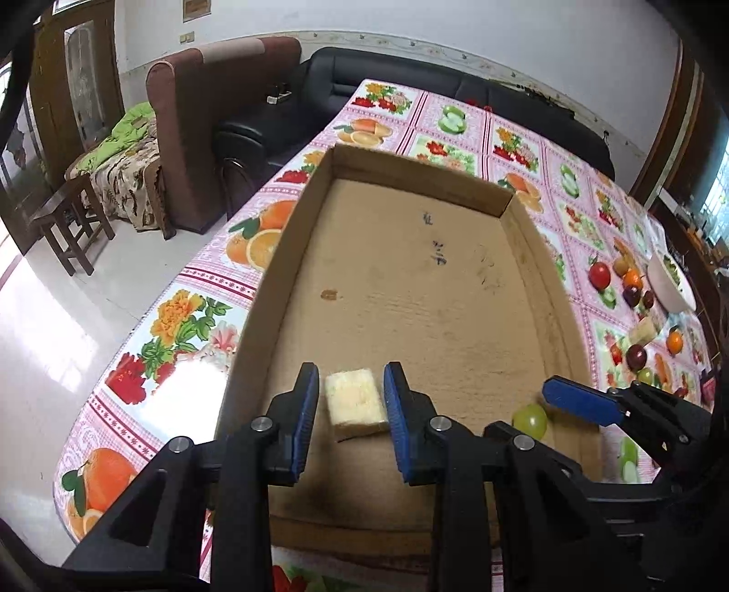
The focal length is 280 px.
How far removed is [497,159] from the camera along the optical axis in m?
0.36

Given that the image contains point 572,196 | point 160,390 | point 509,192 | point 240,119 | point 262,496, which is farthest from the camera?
point 240,119

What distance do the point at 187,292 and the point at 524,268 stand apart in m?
0.28

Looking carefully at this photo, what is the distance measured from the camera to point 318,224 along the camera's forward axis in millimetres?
225

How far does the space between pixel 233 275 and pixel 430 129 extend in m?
0.37

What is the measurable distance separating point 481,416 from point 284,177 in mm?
279

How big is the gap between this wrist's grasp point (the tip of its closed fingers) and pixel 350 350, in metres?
0.03

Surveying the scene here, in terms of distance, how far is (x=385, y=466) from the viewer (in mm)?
124

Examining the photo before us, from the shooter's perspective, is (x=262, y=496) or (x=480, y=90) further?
(x=480, y=90)

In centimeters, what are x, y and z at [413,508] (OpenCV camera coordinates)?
(3.2, 10.6, 11.0)

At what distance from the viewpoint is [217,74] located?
2.611ft

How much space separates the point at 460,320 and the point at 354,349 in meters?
0.08

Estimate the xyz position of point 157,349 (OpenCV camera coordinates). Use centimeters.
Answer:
(-12.1, 3.2, 14.4)

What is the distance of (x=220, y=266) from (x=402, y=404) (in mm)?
162

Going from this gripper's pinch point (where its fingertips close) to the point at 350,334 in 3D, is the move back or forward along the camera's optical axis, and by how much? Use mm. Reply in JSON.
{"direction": "forward", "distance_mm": 37}

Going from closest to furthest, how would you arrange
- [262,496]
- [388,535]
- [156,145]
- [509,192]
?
1. [262,496]
2. [388,535]
3. [509,192]
4. [156,145]

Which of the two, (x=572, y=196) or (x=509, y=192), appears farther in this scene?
(x=572, y=196)

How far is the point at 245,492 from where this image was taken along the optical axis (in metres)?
0.05

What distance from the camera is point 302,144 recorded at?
3.641ft

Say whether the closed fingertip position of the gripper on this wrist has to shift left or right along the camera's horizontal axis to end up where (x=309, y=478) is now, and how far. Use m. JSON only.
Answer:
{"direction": "left", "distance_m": 0.020}

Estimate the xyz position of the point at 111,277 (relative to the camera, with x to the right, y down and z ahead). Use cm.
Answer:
(-126.7, -11.4, 109.1)

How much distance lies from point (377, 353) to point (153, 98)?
1.28 meters

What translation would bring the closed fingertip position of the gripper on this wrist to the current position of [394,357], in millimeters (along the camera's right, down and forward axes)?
(26, 0, 31)

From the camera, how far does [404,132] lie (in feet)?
1.19

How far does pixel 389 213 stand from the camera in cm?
24.5

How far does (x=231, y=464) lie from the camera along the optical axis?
59 millimetres

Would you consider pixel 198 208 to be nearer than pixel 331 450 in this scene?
No
